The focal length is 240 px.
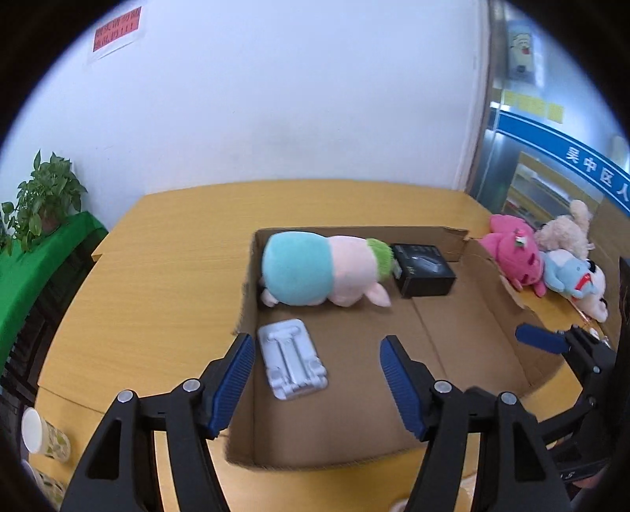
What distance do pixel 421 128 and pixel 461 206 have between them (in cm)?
33.4

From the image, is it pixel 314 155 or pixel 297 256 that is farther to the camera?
pixel 314 155

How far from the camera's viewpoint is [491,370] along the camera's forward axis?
0.919 ft

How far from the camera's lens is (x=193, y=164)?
2.401 feet

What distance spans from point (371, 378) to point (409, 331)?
101 mm

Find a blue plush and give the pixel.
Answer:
(567,276)

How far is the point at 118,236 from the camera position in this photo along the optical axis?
0.517m

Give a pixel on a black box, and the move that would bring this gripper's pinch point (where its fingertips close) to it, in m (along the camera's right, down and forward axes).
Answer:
(423, 274), offset (0.175, -0.029, 0.242)

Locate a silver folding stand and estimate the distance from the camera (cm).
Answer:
(293, 362), 27.6 cm

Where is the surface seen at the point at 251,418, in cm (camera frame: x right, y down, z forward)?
(-7.3, 16.3, 22.7)

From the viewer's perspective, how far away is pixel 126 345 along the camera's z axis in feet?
0.938

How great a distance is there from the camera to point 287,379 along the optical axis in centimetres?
25.7

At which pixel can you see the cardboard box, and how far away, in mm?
(465,315), 364 mm

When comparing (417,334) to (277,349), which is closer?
(277,349)

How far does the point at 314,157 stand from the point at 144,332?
0.740m

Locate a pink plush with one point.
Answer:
(512, 252)

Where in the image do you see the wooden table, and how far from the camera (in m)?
(158, 252), 0.467 m

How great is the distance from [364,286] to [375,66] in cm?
75.8

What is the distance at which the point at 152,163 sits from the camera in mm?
686

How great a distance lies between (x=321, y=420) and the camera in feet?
0.785

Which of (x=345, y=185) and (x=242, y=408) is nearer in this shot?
(x=242, y=408)

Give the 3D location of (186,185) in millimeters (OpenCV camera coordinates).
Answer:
(-490, -317, 774)

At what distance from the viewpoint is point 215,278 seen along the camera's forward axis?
414 mm
